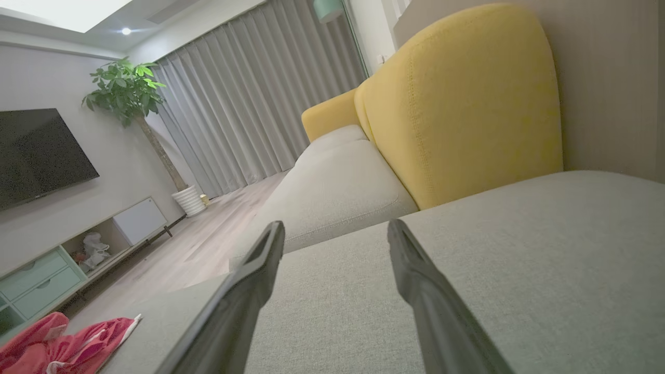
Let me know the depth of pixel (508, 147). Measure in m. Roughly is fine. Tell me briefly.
About 0.5 meters.
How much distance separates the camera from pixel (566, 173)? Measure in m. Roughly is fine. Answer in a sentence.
It's roughly 0.4 meters from the lens.
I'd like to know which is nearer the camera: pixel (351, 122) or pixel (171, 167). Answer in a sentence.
It's pixel (351, 122).
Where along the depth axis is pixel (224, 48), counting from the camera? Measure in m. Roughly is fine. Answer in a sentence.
It's 3.4 meters away.
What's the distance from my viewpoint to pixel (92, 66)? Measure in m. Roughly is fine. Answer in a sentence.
It's 2.9 meters away.
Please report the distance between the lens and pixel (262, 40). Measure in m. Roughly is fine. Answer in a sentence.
It's about 3.4 meters away.
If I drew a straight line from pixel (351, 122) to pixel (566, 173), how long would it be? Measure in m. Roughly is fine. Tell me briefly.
roughly 2.5 meters
